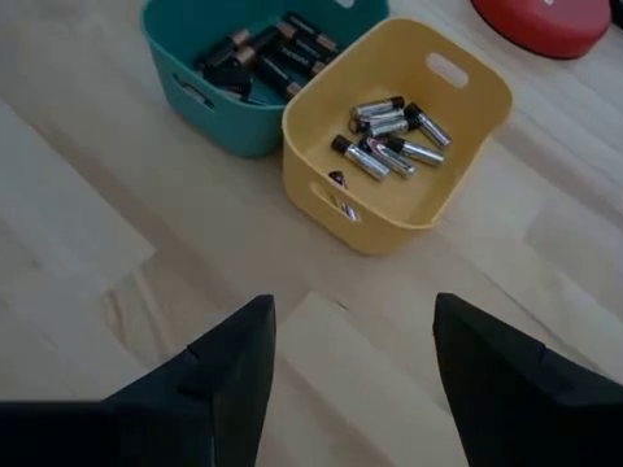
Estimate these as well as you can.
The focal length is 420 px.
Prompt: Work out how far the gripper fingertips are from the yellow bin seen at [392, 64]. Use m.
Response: 0.245 m

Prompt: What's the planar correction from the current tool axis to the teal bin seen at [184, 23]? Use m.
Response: 0.093 m left / 0.088 m up

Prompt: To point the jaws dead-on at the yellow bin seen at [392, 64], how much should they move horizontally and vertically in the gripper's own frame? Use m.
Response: 0.047 m right / 0.065 m up

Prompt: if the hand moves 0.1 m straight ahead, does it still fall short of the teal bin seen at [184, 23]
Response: Yes

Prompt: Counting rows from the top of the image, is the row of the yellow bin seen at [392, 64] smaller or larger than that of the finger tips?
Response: Smaller

